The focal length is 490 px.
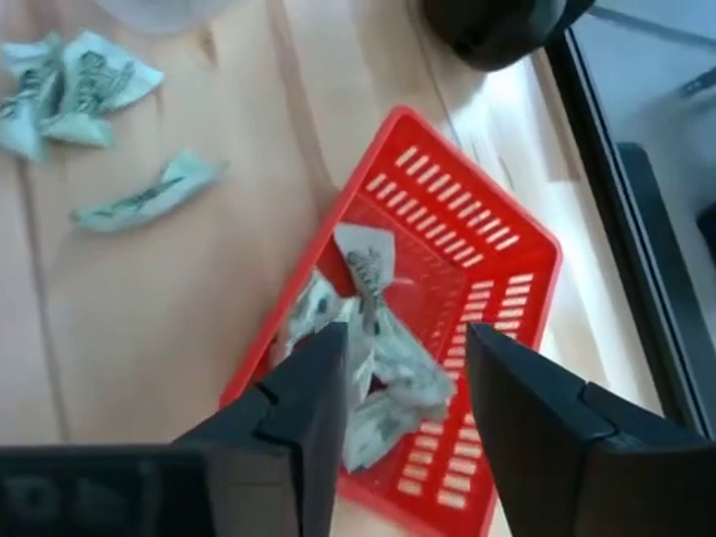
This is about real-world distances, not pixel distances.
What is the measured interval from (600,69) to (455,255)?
2.314 meters

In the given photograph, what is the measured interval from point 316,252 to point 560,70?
309 millimetres

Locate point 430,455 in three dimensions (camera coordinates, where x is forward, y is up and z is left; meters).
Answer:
(0.217, -0.084, -0.033)

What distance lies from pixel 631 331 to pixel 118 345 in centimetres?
33.3

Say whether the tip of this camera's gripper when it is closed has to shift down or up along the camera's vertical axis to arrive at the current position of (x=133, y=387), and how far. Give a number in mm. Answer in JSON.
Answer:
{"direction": "down", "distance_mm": 27}

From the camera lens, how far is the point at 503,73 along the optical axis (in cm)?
35.0

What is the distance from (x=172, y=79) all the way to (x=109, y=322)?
113 mm

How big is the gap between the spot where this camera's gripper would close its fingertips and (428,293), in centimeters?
15.6

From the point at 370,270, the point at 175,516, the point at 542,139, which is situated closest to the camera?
the point at 175,516

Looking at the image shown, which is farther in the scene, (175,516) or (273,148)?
(273,148)

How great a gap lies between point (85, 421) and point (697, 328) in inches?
92.52

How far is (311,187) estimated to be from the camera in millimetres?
246

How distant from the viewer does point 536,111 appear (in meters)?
0.358

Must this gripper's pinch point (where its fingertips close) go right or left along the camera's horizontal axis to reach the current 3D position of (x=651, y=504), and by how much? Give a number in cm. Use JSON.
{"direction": "right", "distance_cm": 1.7}

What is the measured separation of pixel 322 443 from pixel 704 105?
3276 millimetres

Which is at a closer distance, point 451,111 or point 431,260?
point 431,260

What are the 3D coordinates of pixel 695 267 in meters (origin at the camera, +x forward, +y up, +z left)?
(2.089, 0.003, -1.493)

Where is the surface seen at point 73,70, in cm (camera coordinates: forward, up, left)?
(19.1, 7.7, 11.1)

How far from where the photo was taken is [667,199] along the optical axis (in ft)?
6.983

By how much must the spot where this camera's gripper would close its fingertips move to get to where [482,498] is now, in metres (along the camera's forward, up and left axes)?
(0.079, -0.072, -0.035)

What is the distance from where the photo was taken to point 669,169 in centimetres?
220.5

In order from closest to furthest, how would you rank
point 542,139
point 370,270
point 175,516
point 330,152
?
point 175,516 → point 370,270 → point 330,152 → point 542,139

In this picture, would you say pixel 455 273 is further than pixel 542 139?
No

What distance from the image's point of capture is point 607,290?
1.136ft

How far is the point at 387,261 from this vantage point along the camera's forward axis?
24.4cm

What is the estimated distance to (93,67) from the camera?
0.196 metres

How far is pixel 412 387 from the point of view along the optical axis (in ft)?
0.715
